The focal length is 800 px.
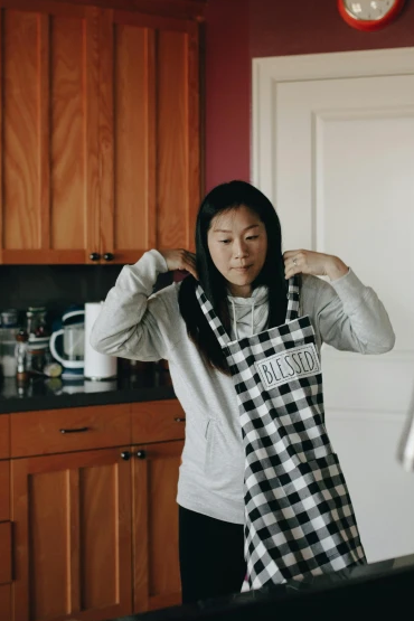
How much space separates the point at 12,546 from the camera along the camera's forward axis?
8.51 feet

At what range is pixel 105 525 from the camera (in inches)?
108

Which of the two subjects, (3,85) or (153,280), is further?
(3,85)

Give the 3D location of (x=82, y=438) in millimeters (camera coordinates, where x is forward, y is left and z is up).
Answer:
(2674, 411, -420)

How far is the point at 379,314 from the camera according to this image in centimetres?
179

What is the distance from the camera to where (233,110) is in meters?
3.02

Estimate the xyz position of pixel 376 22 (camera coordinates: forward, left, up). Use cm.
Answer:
(270, -58, 99)

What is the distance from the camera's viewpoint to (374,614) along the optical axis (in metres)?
1.11

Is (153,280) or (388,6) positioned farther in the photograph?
(388,6)

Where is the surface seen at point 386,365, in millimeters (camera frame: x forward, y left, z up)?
(2795, -628, -191)

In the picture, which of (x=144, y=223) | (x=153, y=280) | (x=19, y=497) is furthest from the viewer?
(x=144, y=223)

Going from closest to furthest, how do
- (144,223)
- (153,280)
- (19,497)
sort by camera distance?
1. (153,280)
2. (19,497)
3. (144,223)

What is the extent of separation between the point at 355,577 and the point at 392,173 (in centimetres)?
189

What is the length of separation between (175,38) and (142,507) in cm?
177

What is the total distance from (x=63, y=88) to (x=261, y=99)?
0.72m

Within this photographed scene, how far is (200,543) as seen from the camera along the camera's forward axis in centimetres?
177

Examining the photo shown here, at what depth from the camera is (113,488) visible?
2.74 meters

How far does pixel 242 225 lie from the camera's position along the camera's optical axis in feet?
5.83

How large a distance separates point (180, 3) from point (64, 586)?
7.12ft

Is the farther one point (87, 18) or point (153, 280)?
point (87, 18)

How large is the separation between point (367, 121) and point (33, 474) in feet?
5.40

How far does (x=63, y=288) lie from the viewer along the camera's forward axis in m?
3.27

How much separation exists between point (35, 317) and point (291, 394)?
1665 mm
